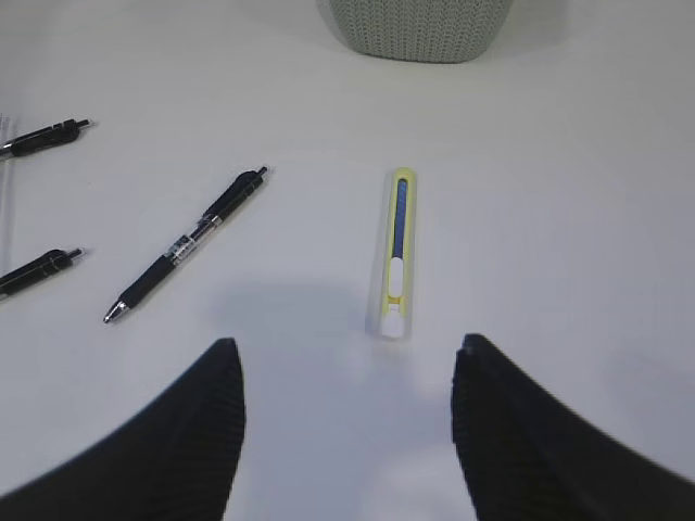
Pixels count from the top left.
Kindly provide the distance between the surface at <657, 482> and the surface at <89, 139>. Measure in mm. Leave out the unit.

433

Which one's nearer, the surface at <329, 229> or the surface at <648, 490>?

surface at <648, 490>

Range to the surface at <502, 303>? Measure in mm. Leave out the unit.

335

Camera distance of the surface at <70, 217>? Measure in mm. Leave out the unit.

380

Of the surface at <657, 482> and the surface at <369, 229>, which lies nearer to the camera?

surface at <657, 482>

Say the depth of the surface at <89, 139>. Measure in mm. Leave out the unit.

412

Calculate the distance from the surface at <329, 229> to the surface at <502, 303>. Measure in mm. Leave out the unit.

123

